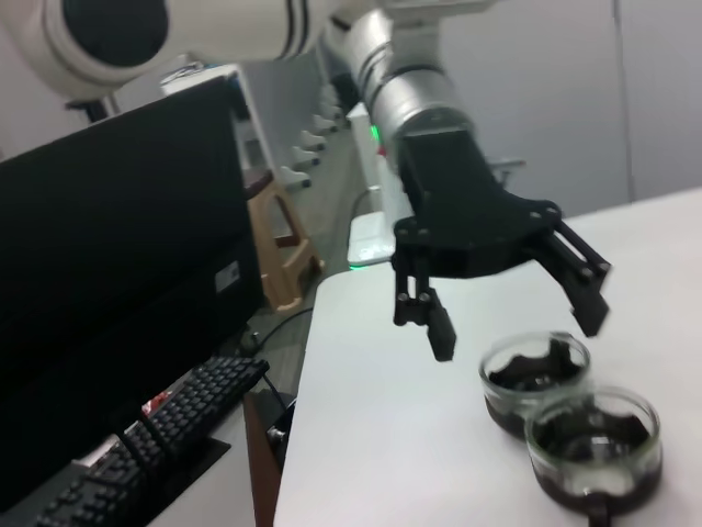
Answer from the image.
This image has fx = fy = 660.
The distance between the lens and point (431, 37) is 42.5 centimeters.
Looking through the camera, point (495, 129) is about 76.6 centimeters away.
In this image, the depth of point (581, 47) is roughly 71.7 centimeters.
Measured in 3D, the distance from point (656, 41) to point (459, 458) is 50.6 centimeters.
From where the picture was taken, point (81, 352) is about 77.4 centimeters away.
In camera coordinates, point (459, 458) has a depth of 46.3 centimeters.
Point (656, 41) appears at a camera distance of 70.6 centimeters.
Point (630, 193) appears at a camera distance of 78.2 centimeters.
